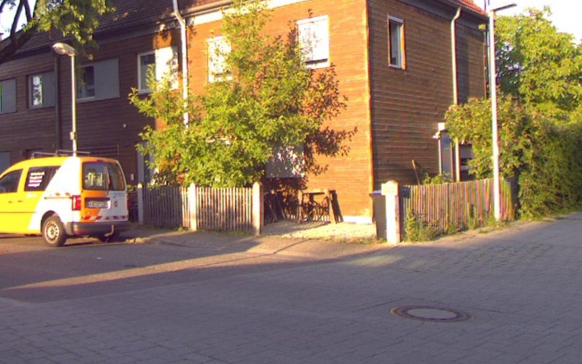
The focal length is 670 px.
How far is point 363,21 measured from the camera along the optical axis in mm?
17266

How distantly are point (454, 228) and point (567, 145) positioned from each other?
6573 millimetres

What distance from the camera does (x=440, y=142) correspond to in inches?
814

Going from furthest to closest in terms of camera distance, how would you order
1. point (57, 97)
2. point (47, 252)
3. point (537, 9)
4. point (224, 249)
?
point (537, 9) → point (57, 97) → point (224, 249) → point (47, 252)

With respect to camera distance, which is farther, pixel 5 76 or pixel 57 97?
pixel 5 76

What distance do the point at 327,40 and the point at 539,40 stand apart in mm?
14391

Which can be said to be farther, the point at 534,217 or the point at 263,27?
the point at 263,27

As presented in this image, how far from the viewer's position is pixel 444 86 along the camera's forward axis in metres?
21.2

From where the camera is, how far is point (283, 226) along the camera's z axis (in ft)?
52.5

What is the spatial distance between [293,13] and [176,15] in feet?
13.8

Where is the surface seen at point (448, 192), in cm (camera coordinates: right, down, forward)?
(300, 18, 1431)

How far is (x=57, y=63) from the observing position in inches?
931

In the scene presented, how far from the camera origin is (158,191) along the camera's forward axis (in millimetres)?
15931

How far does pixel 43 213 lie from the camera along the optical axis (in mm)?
13081

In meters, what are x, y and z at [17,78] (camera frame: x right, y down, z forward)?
(-10.78, -3.96, 25.12)

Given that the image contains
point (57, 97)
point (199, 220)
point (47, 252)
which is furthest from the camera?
point (57, 97)

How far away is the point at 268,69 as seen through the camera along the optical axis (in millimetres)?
15796

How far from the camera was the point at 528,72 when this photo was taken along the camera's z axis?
101ft

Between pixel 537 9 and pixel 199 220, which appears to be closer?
pixel 199 220

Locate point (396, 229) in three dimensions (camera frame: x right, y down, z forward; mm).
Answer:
(1818, 799, 12746)

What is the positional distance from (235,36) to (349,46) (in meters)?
3.09

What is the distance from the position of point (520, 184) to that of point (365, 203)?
11.8 feet

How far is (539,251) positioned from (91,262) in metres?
6.87
